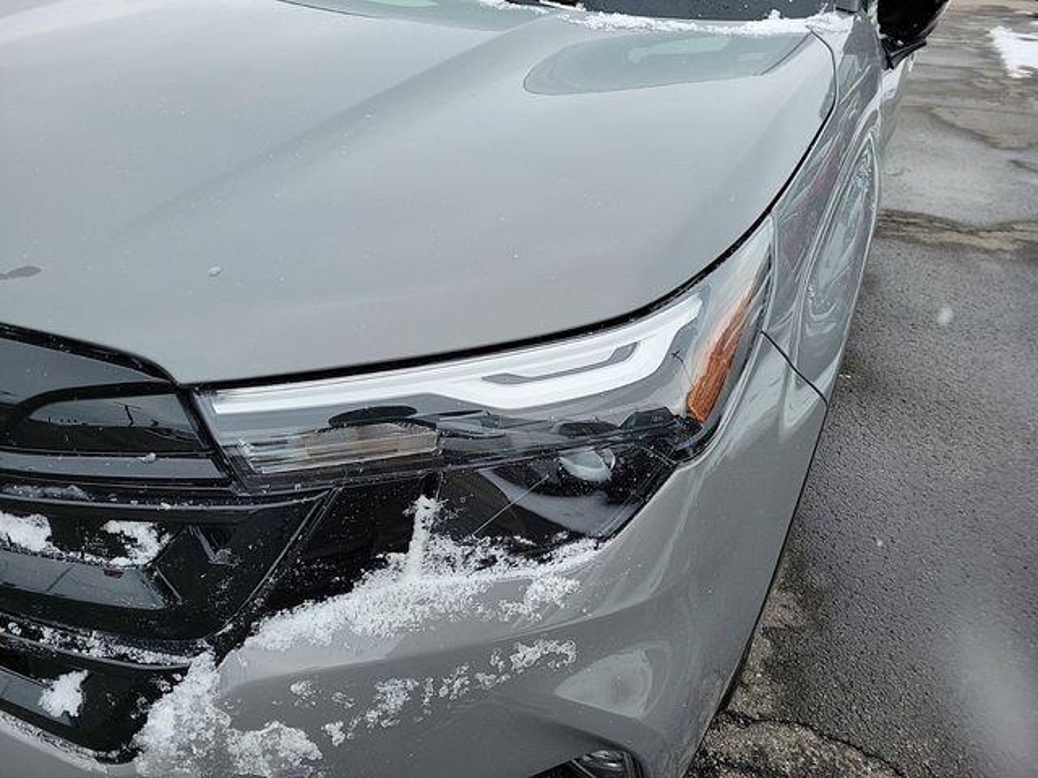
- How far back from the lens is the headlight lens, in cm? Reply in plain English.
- Depth: 117.8 cm.
